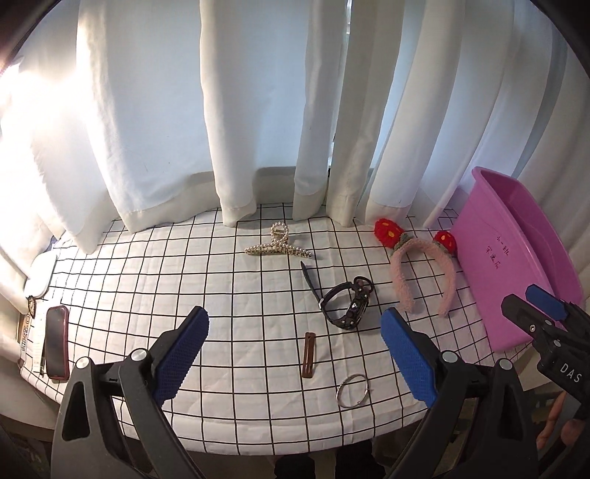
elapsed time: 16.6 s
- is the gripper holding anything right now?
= no, the grippers look open and aren't holding anything.
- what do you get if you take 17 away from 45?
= 28
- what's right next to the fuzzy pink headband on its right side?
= a pink plastic tub is next to it.
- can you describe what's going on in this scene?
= a table with a white and black grid cloth stands in front of pale curtains, with a few accessories spread over it, like a sparkly hair clip, a black watch, a ring-shaped band and a fuzzy headband with red decorations. a pink tub sits on the right and a phone lies on the left. black gripper arms with blue pads reach in from the bottom and the right.
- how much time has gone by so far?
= 16.6 seconds have gone by.
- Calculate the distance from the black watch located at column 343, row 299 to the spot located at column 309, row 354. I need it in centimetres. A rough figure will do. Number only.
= 10
